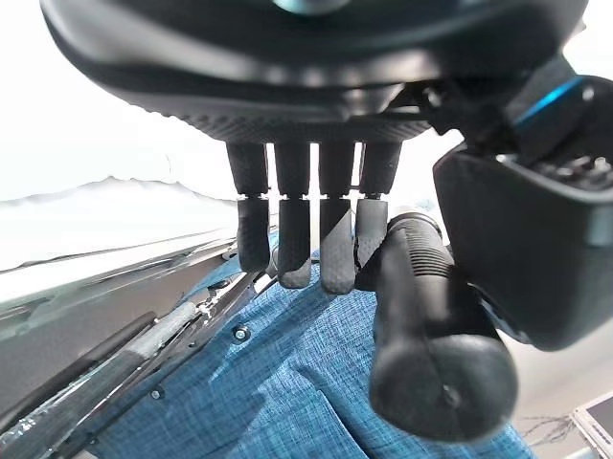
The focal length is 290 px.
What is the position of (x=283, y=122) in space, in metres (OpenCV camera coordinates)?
(-0.009, -0.030, 0.074)

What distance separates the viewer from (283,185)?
121mm

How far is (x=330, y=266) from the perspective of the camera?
0.122m

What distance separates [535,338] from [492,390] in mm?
25

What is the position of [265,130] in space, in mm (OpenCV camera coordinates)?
(-15, -31, 81)

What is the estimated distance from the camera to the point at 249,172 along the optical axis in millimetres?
117

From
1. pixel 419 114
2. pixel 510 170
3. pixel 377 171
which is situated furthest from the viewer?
pixel 377 171

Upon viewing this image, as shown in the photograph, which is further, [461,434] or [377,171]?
[377,171]

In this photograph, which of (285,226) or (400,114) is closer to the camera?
(400,114)

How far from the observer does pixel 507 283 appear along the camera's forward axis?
2.45 inches

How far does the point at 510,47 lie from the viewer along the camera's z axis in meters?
0.055

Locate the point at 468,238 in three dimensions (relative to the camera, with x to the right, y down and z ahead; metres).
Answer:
(0.035, -0.001, 0.068)

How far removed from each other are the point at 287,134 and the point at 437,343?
72 millimetres

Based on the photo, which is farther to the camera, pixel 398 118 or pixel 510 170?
pixel 398 118

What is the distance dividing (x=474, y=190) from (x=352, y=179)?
7.1cm

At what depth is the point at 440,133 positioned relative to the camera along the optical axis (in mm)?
71

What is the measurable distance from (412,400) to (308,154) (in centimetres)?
9.3

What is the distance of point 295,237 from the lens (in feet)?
0.409

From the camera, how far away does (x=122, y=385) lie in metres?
0.182

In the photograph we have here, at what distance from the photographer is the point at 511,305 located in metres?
0.064

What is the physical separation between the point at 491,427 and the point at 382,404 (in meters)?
0.030

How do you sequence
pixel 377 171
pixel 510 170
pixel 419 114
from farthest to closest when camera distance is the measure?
pixel 377 171 → pixel 419 114 → pixel 510 170

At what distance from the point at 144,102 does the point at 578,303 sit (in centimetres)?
9.3
